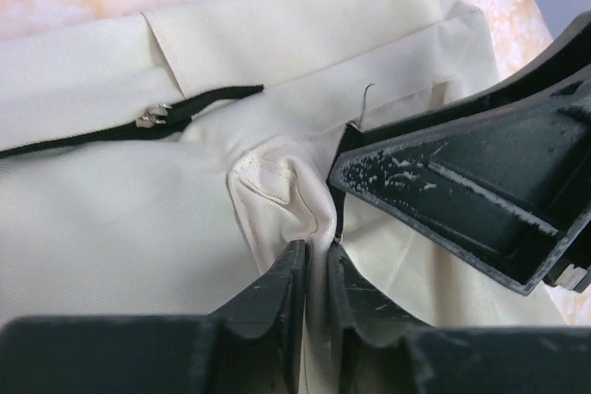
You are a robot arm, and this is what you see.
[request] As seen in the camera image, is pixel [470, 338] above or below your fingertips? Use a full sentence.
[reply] Pixel [470, 338] appears below the fingertips in the camera image.
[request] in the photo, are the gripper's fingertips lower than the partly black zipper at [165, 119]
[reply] Yes.
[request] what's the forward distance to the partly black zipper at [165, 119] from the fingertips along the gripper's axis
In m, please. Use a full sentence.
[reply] The forward offset of the partly black zipper at [165, 119] from the gripper's fingertips along the gripper's axis is 0.051 metres.
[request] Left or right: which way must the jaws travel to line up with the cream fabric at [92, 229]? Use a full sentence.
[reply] The side of the gripper that the cream fabric at [92, 229] is on is the left.
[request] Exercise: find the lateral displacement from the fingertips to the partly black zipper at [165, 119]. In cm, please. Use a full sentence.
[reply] The off-center distance of the partly black zipper at [165, 119] from the gripper centerline is 6.5 centimetres left.
